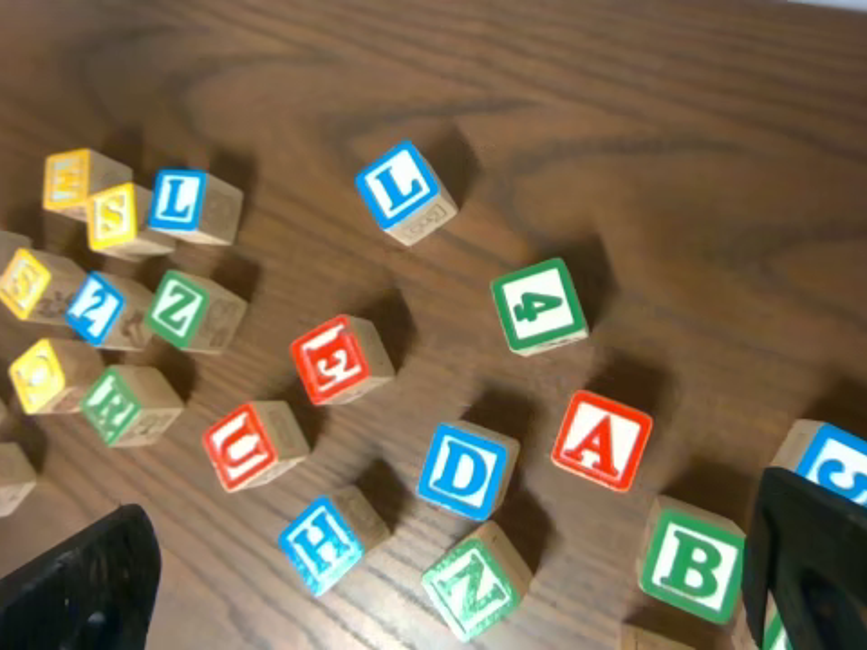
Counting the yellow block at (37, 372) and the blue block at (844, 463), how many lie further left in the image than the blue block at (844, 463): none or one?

one

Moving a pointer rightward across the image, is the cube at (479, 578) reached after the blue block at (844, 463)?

no

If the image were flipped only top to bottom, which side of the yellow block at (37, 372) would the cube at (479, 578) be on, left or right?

right

